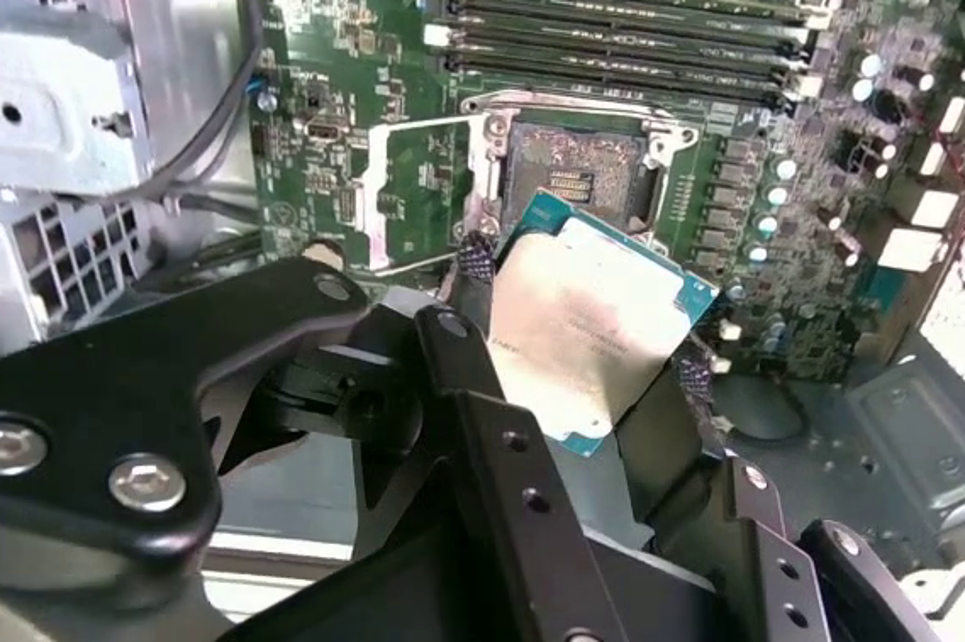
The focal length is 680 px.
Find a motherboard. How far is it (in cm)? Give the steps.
Location: (735, 121)
Edge pixels: (258, 179), (933, 179)
Apparent size = 933 - 258 = 675 px
Physical size ~ 29.6 cm
Distance from the camera = focal length * physical size / apparent size = 680 * 29.6 / 675 = 29.8 cm
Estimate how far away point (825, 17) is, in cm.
25.1
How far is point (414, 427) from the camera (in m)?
0.11
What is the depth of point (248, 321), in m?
0.09
